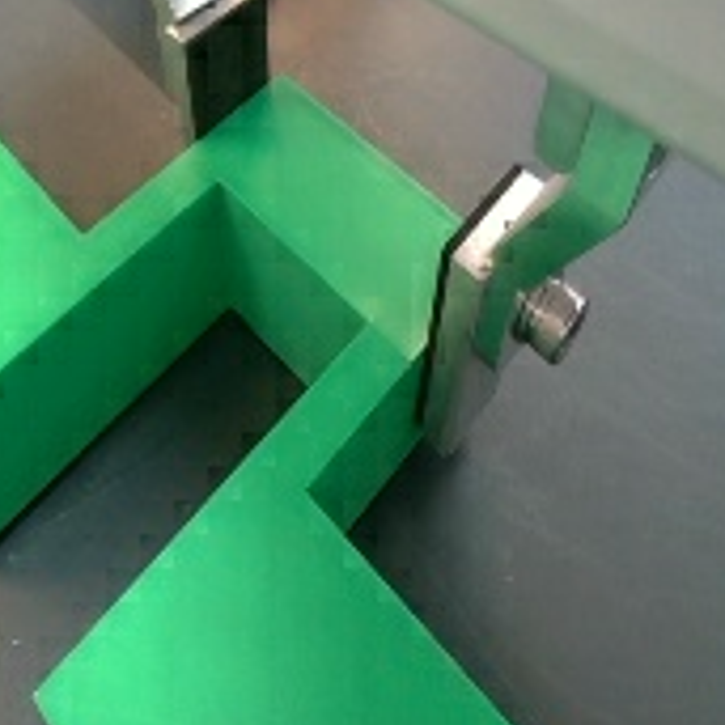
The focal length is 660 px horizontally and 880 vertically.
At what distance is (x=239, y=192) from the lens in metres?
0.15

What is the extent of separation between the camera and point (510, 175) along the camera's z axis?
127mm

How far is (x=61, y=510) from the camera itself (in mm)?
135

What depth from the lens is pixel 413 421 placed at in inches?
5.85

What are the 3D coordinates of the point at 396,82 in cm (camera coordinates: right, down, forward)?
(1.0, -6.2, 20.3)

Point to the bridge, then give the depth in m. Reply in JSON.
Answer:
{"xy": [298, 252], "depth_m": 0.144}

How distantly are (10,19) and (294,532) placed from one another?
0.555ft

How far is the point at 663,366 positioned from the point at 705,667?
0.06 m

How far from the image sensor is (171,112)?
0.19 m

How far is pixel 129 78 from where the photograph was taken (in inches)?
7.69

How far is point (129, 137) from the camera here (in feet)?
0.60

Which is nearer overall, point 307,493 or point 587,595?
point 307,493

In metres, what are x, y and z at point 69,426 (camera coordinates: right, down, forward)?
(-0.065, 0.010, 0.141)

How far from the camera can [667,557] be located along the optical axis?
0.14 metres

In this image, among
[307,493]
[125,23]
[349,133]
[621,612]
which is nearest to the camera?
[307,493]

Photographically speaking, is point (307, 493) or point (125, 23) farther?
point (125, 23)

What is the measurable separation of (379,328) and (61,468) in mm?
72

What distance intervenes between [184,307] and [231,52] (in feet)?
0.15
